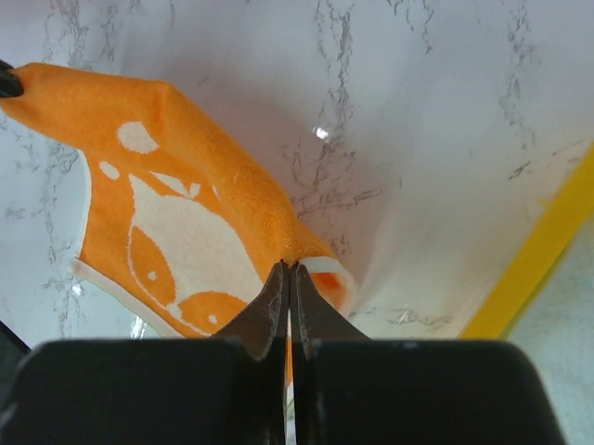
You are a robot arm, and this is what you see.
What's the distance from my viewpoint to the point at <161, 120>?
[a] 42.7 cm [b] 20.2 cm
b
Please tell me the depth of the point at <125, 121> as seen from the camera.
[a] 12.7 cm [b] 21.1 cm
b
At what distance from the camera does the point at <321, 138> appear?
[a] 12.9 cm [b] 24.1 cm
b
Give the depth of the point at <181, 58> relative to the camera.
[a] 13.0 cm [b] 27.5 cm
b
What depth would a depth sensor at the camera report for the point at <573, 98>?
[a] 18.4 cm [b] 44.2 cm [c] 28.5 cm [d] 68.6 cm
a
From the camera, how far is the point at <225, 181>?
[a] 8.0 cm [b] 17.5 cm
b
